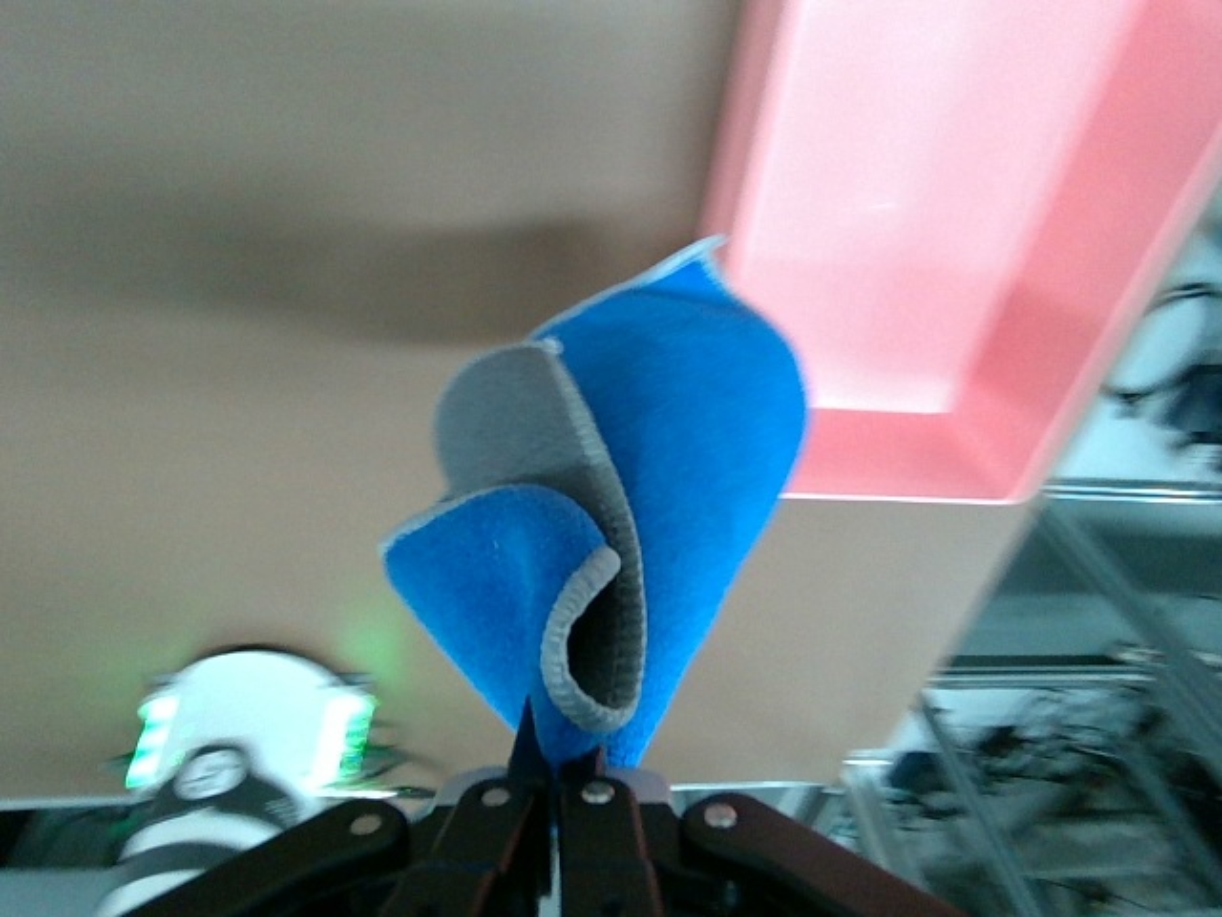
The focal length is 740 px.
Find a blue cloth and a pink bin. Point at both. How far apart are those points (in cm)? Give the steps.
Blue cloth: pixel (684, 383), depth ≈ 21.7 cm
Pink bin: pixel (961, 190), depth ≈ 47.4 cm
Difference across the image ≈ 25.4 cm
Depth difference = 47.4 - 21.7 = 25.7 cm
Distance = √(difference across the image² + depth difference²) = √(25.4² + 25.7²) = 36.1 cm
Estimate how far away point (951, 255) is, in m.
0.500
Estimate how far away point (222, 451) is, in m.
0.528
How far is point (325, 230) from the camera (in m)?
0.446
